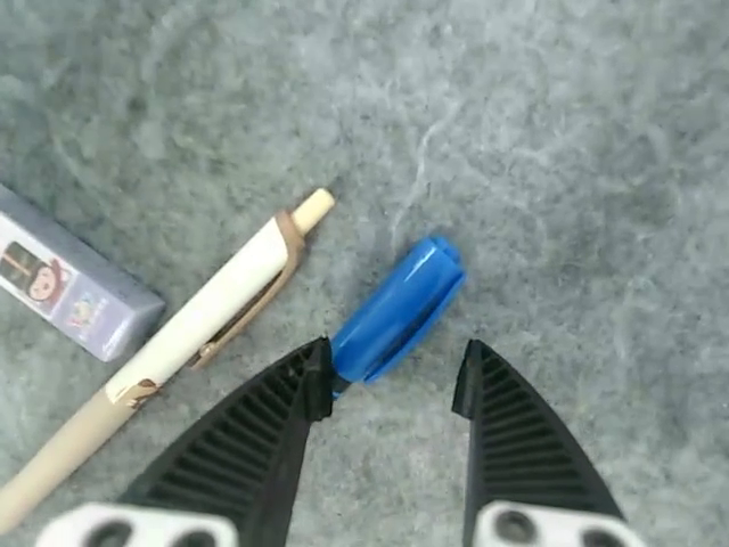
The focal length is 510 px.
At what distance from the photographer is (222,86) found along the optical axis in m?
0.137

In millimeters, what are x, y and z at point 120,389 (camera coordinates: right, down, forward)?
(-67, 30, 136)

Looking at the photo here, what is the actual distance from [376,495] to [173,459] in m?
0.063

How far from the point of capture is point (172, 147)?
139mm

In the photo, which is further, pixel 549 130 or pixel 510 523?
pixel 549 130

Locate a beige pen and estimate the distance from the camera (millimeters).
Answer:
[204,329], 131 millimeters

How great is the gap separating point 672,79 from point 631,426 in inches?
3.28

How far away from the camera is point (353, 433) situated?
0.446ft

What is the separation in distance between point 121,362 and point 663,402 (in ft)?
0.468

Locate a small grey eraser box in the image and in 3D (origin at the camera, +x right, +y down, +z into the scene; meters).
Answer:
(67, 291), at (-0.078, 0.004, 0.131)

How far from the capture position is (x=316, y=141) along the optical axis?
5.26 inches

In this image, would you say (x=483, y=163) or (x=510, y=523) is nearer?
(x=510, y=523)

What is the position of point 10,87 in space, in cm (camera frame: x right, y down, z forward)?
(-10.4, -5.3, 14.6)

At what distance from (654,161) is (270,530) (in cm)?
11.5

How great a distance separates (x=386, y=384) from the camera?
0.440 feet

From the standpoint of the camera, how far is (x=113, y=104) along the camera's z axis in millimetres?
141

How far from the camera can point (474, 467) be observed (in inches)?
3.58

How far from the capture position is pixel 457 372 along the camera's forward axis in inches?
5.18

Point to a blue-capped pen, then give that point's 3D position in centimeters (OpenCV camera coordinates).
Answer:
[399,307], at (0.6, 0.8, 12.2)
